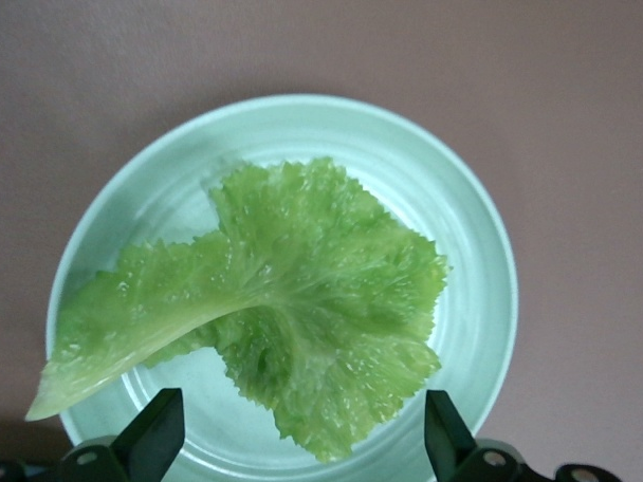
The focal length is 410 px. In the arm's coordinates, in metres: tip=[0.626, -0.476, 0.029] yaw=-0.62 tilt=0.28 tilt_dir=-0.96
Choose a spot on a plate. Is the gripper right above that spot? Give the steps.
Plate: at (475, 306)
Going straight down, the gripper lands at: (303, 410)
Gap right in the picture ~ 0.090 m
Gap up in the picture ~ 0.030 m
Picture right, in the arm's axes = (cos(yaw), sin(yaw)) = (cos(-0.62), sin(-0.62)) = (0.814, -0.581)
Picture up, in the arm's axes = (-sin(yaw), cos(yaw)) = (0.581, 0.814)
Move = gap right * picture right + gap up * picture up = 0.090 * (0.814, -0.581) + 0.030 * (0.581, 0.814) = (0.091, -0.028) m
Goal = tip + move = (0.626, -0.476) + (0.091, -0.028) = (0.717, -0.504) m
Distance to move = sqrt(0.091**2 + (-0.028)**2) = 0.095 m
Lined up (within 0.02 m)? 0.095 >= 0.02, so no
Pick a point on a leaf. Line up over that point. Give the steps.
Leaf: at (306, 286)
Going straight down, the gripper lands at: (303, 410)
Gap right in the picture ~ 0.004 m
Gap up in the picture ~ 0.050 m
Picture right, in the arm's axes = (cos(yaw), sin(yaw)) = (cos(-0.62), sin(-0.62)) = (0.814, -0.581)
Picture up, in the arm's axes = (-sin(yaw), cos(yaw)) = (0.581, 0.814)
Move = gap right * picture right + gap up * picture up = 0.004 * (0.814, -0.581) + 0.050 * (0.581, 0.814) = (0.032, 0.038) m
Goal = tip + move = (0.626, -0.476) + (0.032, 0.038) = (0.658, -0.438) m
Distance to move = sqrt(0.032**2 + 0.038**2) = 0.050 m
Lined up already (within 0.02 m)? 0.050 >= 0.02, so no
